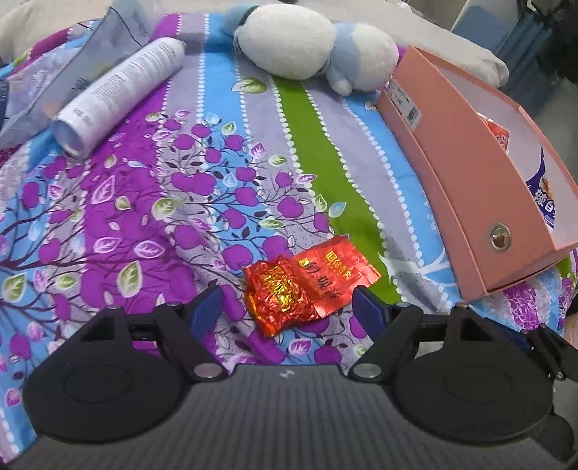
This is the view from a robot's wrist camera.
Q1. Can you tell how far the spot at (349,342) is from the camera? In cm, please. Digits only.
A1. 18.1

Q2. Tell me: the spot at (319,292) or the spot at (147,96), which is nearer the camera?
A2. spot at (319,292)

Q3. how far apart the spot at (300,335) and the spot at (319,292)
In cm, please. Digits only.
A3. 3.4

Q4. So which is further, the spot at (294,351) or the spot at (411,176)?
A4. spot at (411,176)

